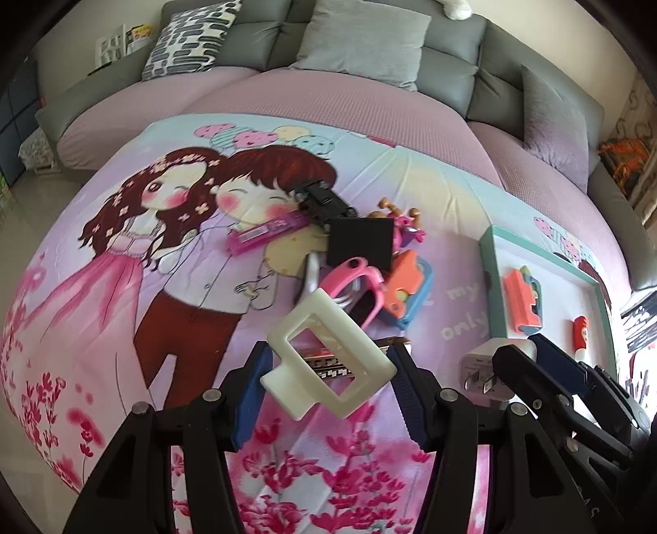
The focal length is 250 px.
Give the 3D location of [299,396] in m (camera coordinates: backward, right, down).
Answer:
(-0.099, -0.012, 0.048)

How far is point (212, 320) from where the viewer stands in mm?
184

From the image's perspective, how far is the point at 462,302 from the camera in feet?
0.737

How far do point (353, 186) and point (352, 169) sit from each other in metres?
0.035

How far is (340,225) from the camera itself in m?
0.188

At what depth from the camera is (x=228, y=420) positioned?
69mm

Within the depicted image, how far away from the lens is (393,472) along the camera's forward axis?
141 mm

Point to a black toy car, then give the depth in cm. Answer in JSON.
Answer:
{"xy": [325, 199], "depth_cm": 23.4}

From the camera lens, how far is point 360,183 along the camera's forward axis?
28.5 cm

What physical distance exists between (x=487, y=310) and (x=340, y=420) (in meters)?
0.183

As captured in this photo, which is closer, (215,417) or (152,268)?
(215,417)

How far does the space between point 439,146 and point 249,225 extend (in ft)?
1.330

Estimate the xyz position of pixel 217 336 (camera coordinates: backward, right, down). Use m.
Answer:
(-0.178, -0.085, 0.041)

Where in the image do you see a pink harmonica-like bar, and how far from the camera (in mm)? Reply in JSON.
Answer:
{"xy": [267, 234], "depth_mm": 225}

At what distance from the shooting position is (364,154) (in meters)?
0.322

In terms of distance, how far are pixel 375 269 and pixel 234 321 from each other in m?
0.114

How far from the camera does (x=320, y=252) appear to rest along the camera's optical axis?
19.8 centimetres

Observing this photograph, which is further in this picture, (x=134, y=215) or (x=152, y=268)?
(x=134, y=215)

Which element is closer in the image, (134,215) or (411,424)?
(411,424)
